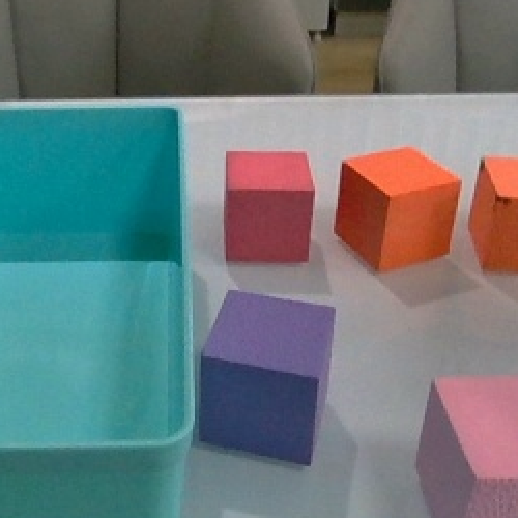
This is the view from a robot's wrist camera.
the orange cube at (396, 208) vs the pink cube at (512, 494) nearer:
pink cube
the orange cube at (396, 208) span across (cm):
7.8
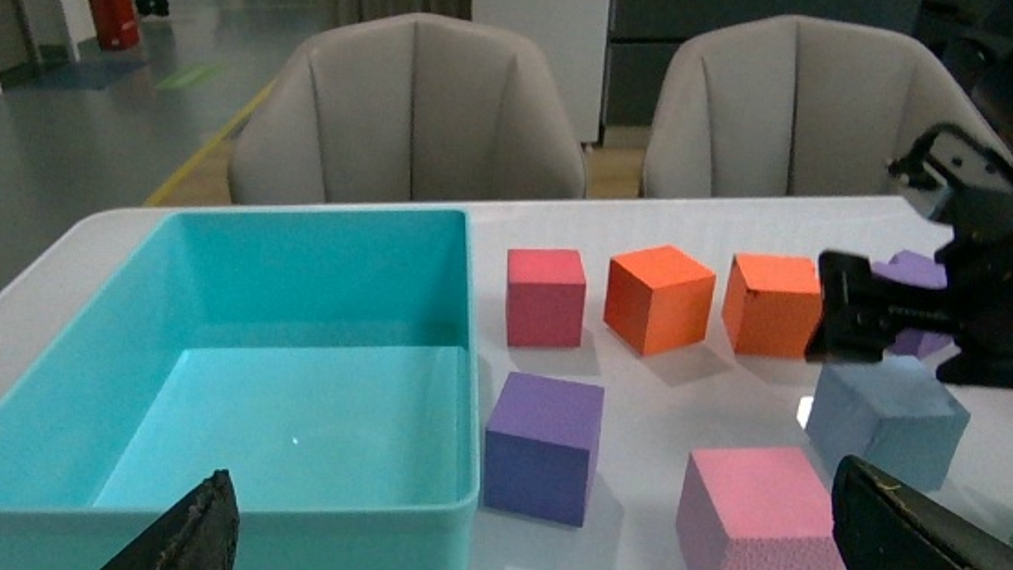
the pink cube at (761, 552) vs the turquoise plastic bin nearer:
pink cube
